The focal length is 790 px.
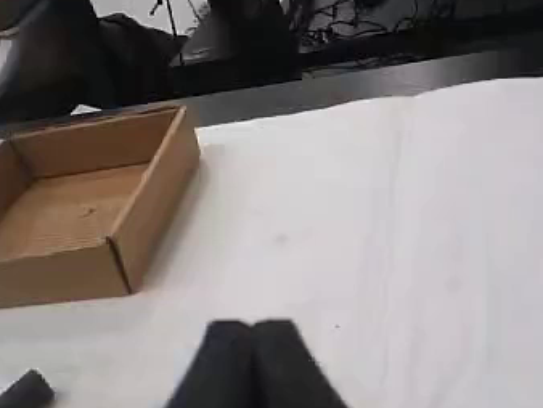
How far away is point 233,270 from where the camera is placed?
1.407ft

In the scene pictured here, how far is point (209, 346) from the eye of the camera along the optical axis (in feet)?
0.352

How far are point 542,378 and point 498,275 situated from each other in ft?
0.211

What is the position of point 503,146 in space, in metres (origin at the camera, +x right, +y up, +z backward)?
(0.133, 0.033, -0.457)

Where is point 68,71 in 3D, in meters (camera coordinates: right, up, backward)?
(-0.439, 0.286, -1.688)

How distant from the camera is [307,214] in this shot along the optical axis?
453 millimetres

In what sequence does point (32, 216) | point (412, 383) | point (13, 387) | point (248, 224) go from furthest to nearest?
point (32, 216), point (248, 224), point (13, 387), point (412, 383)

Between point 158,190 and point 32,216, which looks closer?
point 158,190

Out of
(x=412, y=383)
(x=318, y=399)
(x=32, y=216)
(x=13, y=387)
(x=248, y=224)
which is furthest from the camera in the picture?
(x=32, y=216)

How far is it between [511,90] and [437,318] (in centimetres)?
21.0

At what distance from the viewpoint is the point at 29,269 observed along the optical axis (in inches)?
17.12

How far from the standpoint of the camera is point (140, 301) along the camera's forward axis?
428mm

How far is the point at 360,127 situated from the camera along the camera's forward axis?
521 mm

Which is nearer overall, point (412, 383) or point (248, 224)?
point (412, 383)

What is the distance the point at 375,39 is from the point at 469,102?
66.36 inches

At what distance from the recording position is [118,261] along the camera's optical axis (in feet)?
1.402

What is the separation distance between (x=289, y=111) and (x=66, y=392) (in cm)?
27.3

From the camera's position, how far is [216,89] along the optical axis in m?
1.759

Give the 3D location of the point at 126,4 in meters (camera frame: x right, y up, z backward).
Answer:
(-0.390, 0.536, -2.090)

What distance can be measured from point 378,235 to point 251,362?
0.323 metres

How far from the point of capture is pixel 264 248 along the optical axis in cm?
43.8

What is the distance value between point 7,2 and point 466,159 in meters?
1.269

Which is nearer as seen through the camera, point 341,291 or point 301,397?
point 301,397
